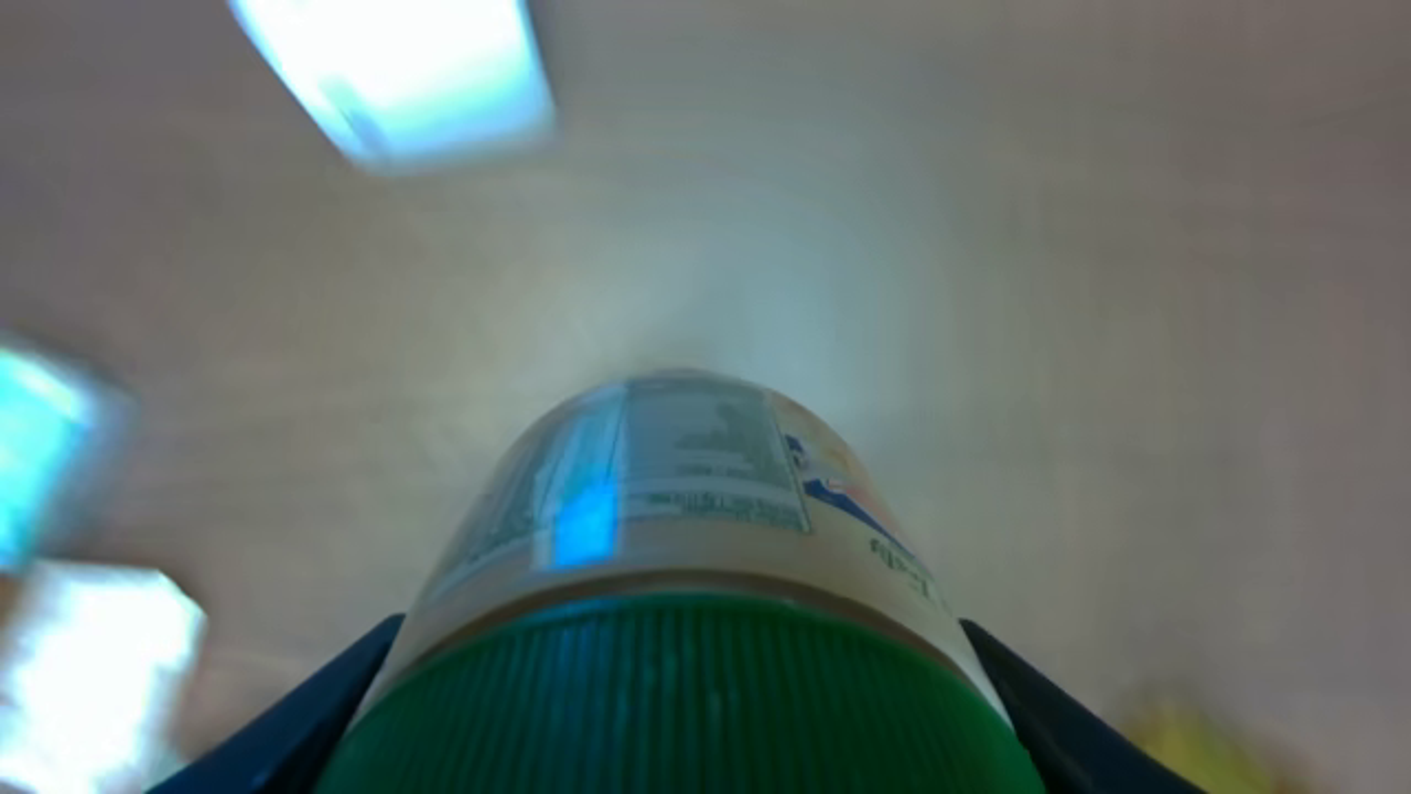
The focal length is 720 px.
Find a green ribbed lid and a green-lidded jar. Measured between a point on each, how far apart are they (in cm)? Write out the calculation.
Green ribbed lid: at (649, 693), depth ≈ 5.5 cm
Green-lidded jar: at (684, 631), depth ≈ 6.0 cm
Difference across the image ≈ 0.4 cm
Depth difference = 6.0 − 5.5 = 0.5 cm
Total distance = √(difference across the image² + depth difference²) = √(0.4² + 0.5²) = 0.6 cm
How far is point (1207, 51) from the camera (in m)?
0.322
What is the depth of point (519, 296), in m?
0.310
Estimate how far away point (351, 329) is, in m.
0.308
